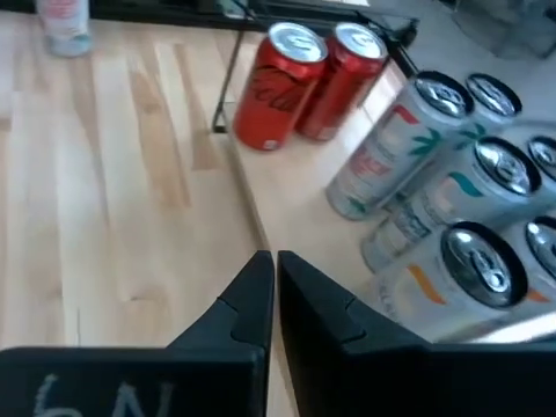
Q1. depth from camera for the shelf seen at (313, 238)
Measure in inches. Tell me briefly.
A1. The estimated depth of the shelf seen at (313, 238) from the camera is 15.1 in.

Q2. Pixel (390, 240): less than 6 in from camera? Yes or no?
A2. no

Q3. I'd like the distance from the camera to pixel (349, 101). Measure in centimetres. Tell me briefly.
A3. The distance from the camera to pixel (349, 101) is 40.9 cm.

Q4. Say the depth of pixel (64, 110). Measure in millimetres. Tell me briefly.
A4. The camera sees pixel (64, 110) at a depth of 417 mm.

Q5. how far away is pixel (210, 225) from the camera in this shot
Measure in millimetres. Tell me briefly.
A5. Along the camera's viewing axis, pixel (210, 225) is 403 mm out.

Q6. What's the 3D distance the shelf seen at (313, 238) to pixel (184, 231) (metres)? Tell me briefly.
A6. The direct distance between the shelf seen at (313, 238) and pixel (184, 231) works out to 0.133 m.

